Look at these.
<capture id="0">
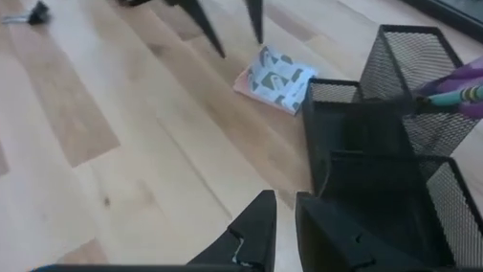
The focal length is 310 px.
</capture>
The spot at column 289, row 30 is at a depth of 17.2 in.
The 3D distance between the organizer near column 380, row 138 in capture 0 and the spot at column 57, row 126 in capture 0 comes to 12.0 in.
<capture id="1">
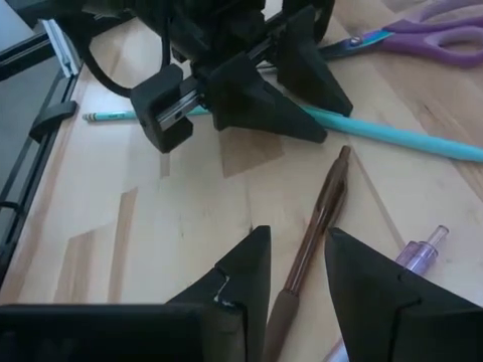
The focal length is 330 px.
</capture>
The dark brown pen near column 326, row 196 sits 7.3 in from the camera.
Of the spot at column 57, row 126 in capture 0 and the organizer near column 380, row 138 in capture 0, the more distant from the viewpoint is the spot at column 57, row 126 in capture 0.
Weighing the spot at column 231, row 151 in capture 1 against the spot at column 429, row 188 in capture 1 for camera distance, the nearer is the spot at column 429, row 188 in capture 1.
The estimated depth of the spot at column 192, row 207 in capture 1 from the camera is 9.1 in.
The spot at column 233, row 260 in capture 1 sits 3.1 in from the camera.
